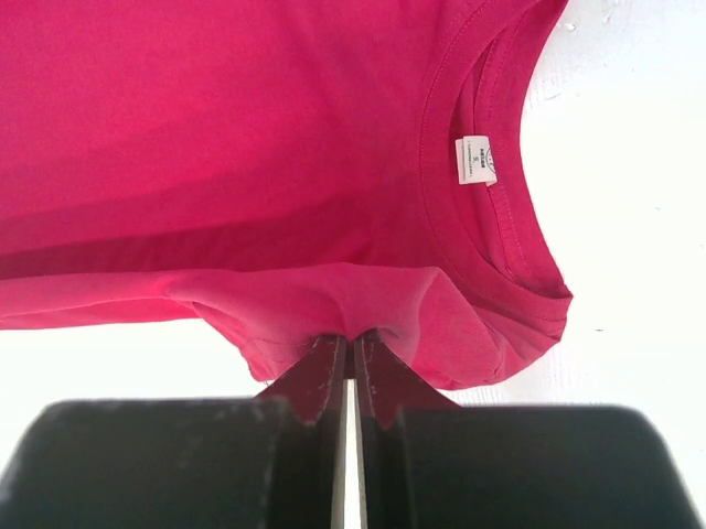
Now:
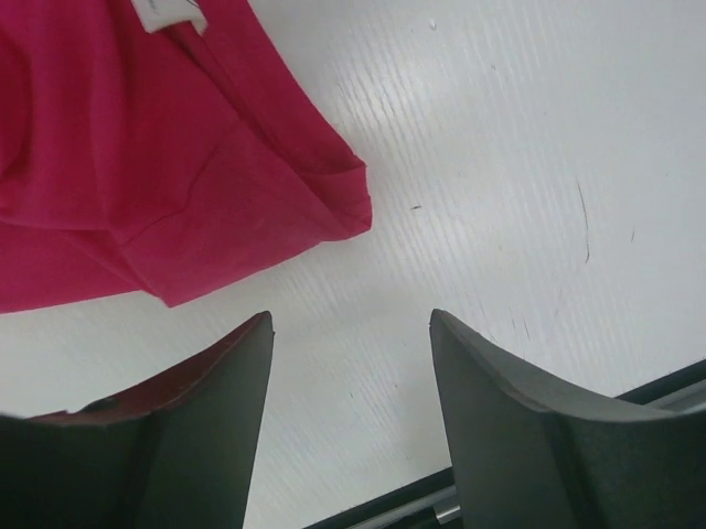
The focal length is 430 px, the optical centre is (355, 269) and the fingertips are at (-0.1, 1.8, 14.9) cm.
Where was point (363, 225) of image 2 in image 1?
[552, 340]
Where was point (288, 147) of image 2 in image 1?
[518, 269]
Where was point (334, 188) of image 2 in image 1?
[541, 307]
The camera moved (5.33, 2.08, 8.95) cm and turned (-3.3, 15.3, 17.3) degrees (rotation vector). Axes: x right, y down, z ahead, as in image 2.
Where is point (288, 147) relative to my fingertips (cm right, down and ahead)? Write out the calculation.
In image 1: (518, 269)
Lens distortion: small
With the camera's turn undone = (518, 269) rotated by (3.3, -15.3, -17.3) degrees = (388, 216)
Disparity in x = 388 - 288 = 100 px
Pixels from centre = 388 - 355 = 33 px
Depth = (focal length * move right - pixels from centre * move ahead) / disparity = (430 * 5.33 - 33 * 8.95) / 100 = (2291.9 - 295.35) / 100 = 1996.55 / 100 = 20.0 cm
Right of the camera = (x - centre x) * depth / focal length = (288 - 355) * 20.0 / 430 = -3.1 cm
Down from the camera = (y - centre y) * depth / focal length = (147 - 269) * 20.0 / 430 = -5.7 cm
Offset = (right, down, depth) - fingertips = (-3.1, -5.7, 20.0) - (-0.1, 1.8, 14.9) = (-3.0, -7.5, 5.1) cm
Is that point where the fingertips would close? no
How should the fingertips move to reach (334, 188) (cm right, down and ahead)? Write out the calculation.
In image 1: (541, 307)
Lens distortion: small
With the camera's turn undone = (541, 307) rotated by (3.3, -15.3, -17.3) degrees = (417, 244)
Disparity in x = 417 - 334 = 83 px
Pixels from centre = 417 - 355 = 62 px
Depth = (focal length * move right - pixels from centre * move ahead) / disparity = (430 * 5.33 - 62 * 8.95) / 83 = (2291.9 - 554.9) / 83 = 1737 / 83 = 20.9 cm
Right of the camera = (x - centre x) * depth / focal length = (334 - 355) * 20.9 / 430 = -1.0 cm
Down from the camera = (y - centre y) * depth / focal length = (188 - 269) * 20.9 / 430 = -3.9 cm
Offset = (right, down, depth) - fingertips = (-1.0, -3.9, 20.9) - (-0.1, 1.8, 14.9) = (-0.9, -5.7, 6.0) cm
Is that point where the fingertips would close? no
